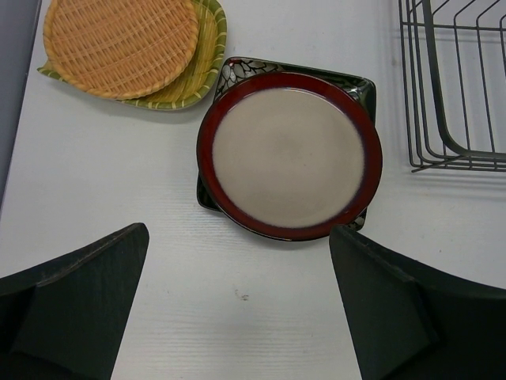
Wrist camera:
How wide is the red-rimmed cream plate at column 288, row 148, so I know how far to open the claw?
~200 mm
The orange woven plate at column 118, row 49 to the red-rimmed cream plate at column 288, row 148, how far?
~236 mm
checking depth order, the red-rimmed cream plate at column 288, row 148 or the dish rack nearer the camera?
the red-rimmed cream plate
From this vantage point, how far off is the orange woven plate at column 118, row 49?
~368 mm
